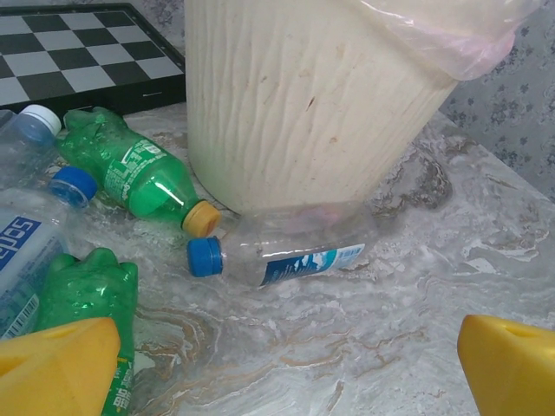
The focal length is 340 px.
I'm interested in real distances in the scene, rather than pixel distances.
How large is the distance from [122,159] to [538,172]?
64.3cm

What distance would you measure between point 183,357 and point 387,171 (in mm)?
235

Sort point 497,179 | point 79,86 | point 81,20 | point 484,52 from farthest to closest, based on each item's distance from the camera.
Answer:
point 497,179
point 81,20
point 79,86
point 484,52

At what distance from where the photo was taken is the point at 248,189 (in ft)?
1.00

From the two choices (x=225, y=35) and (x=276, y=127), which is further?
(x=276, y=127)

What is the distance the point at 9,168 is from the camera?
0.26 metres

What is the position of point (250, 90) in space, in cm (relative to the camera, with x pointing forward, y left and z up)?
(23.1, 2.1, 8.0)

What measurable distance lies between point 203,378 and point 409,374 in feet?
0.55

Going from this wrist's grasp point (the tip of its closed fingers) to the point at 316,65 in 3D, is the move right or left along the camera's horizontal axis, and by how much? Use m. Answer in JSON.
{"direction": "right", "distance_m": 0.019}

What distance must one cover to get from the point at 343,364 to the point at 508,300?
0.21m

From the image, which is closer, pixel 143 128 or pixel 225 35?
pixel 225 35

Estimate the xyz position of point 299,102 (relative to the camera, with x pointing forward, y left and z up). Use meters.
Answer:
(0.223, -0.012, 0.069)

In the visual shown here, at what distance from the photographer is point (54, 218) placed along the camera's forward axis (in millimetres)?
231

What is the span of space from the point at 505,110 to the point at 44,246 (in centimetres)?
68.5

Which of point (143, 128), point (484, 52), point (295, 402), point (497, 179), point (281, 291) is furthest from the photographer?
point (497, 179)

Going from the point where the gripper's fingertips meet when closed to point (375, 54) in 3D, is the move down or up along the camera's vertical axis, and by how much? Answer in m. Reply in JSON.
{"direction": "up", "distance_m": 0.122}

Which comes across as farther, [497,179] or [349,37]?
[497,179]

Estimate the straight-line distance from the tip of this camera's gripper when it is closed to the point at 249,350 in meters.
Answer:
0.19

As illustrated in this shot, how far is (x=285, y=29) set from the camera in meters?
0.19

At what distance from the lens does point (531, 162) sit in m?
0.58

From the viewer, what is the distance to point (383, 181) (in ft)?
1.42

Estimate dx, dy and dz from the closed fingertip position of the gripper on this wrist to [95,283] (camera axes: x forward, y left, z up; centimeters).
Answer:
(11.4, 11.5, -1.1)

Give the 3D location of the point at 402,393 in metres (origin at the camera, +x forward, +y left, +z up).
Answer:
(0.269, -0.097, -0.147)

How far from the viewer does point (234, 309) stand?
10.97 inches

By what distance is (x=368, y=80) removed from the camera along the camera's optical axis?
8.06 inches

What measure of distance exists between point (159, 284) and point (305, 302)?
0.12 m

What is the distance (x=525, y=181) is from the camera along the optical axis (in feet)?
1.70
